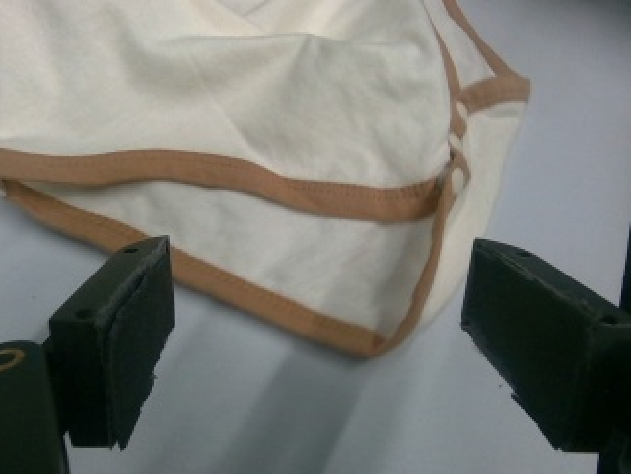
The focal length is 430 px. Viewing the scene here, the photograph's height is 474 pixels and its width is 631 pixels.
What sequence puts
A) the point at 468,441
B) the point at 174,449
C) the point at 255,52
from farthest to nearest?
the point at 255,52, the point at 468,441, the point at 174,449

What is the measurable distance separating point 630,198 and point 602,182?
0.048 ft

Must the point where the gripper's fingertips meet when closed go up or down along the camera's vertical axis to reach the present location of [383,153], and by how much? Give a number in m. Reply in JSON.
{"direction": "up", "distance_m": 0.041}

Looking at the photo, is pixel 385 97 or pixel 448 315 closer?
pixel 448 315

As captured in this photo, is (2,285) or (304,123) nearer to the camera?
(2,285)

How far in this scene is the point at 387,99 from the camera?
182mm

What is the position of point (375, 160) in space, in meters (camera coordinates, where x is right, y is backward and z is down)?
(0.023, -0.172, -0.030)

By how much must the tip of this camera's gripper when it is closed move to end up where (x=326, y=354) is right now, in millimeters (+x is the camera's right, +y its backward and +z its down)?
(3, -18, 28)

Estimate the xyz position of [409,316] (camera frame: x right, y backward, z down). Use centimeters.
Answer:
(3.0, -14.3, 2.6)

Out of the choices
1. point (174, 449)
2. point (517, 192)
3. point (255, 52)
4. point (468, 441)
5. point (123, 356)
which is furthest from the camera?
point (517, 192)

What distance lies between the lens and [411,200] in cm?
16.7

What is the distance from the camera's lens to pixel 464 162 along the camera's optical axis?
184mm

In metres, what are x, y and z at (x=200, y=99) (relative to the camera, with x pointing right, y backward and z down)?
(-0.044, -0.161, -0.053)

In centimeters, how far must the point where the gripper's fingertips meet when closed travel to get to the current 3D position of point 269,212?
4.2

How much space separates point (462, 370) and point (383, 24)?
16.3 centimetres

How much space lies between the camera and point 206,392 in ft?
0.382

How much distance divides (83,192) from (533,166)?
18.6 centimetres

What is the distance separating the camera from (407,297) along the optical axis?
0.149 metres

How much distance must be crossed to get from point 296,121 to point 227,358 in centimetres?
9.5

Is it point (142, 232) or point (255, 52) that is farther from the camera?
point (255, 52)

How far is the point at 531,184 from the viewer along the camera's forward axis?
0.642 feet

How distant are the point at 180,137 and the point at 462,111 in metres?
0.130

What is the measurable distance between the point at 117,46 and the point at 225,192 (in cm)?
7.4

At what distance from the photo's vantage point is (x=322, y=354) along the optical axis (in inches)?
5.16

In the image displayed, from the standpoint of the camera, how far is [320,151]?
0.168m

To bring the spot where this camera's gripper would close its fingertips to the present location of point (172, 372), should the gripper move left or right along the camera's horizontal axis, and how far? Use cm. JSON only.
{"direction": "left", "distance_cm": 4.0}

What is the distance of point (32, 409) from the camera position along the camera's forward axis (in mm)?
50
